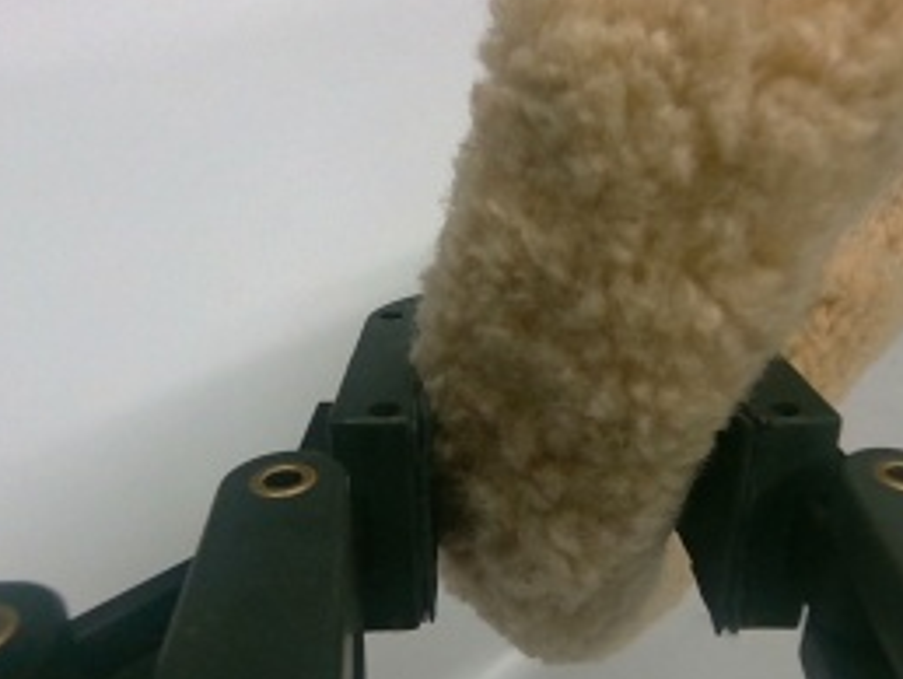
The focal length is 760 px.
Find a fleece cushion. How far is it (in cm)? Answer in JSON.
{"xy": [670, 250], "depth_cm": 7.3}
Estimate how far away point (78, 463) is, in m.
0.166
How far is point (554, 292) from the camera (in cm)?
7.8
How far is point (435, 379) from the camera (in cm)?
9.1
